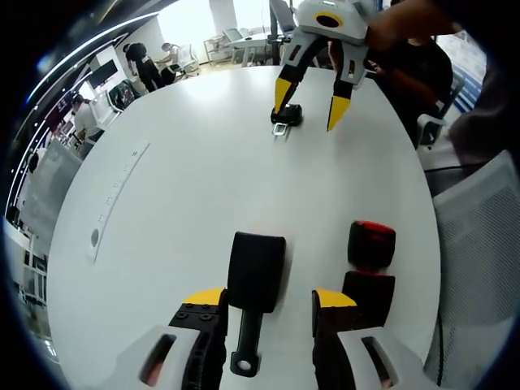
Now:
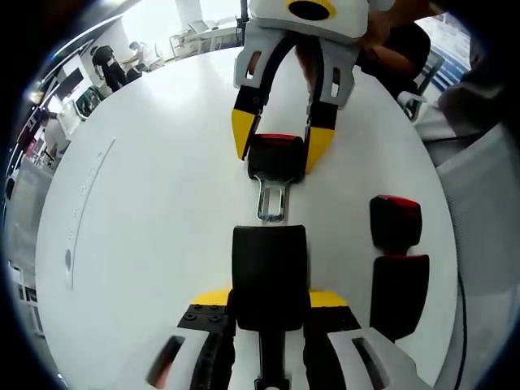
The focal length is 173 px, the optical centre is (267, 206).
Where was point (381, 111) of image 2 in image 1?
[389, 142]
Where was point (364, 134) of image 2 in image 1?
[365, 164]
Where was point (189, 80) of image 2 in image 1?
[223, 93]
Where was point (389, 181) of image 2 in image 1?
[377, 209]
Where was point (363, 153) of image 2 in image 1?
[358, 182]
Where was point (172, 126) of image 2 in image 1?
[204, 136]
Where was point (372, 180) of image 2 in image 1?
[360, 206]
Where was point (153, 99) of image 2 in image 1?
[189, 106]
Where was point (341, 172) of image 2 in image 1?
[333, 196]
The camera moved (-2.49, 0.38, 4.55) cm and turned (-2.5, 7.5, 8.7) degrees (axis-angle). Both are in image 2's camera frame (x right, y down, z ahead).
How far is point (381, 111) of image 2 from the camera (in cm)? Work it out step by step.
In image 1: (389, 142)
Lens distortion: too large to triangulate
Depth: about 20.7 cm
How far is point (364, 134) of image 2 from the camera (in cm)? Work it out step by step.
In image 1: (365, 164)
Lens distortion: too large to triangulate
Depth: about 18.4 cm
